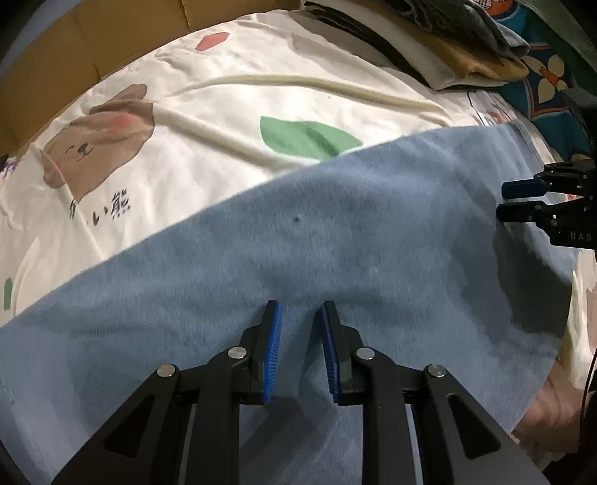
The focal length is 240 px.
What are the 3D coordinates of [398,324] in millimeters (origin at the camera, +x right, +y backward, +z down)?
(61, -129, 50)

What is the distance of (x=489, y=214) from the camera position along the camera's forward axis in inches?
6.47

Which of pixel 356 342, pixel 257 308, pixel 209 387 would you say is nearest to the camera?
pixel 209 387

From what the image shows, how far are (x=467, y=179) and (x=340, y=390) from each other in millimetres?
207

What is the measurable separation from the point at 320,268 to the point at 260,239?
0.040m

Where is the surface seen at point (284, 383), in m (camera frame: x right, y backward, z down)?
(-0.007, -0.114, 0.078)

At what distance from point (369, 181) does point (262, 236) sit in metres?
0.081

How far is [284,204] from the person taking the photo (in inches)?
5.80

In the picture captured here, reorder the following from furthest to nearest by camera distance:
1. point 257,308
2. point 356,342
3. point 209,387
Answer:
point 257,308
point 356,342
point 209,387

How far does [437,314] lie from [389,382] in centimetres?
9.1

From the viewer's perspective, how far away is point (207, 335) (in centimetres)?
12.0

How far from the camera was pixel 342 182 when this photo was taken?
5.94 inches

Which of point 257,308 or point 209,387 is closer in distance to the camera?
point 209,387

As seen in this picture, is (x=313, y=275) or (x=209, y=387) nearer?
(x=209, y=387)

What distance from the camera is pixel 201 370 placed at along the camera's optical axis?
0.077m

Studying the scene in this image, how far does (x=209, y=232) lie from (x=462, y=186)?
8.20 inches

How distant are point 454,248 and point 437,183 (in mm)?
55

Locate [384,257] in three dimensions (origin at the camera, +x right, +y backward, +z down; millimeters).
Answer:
(54, -141, 9)

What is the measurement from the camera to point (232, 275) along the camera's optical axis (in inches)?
5.21

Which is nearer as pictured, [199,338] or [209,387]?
[209,387]

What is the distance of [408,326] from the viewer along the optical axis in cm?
12.9

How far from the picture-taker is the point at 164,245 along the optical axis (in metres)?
0.127

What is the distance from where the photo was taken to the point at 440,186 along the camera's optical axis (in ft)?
0.543
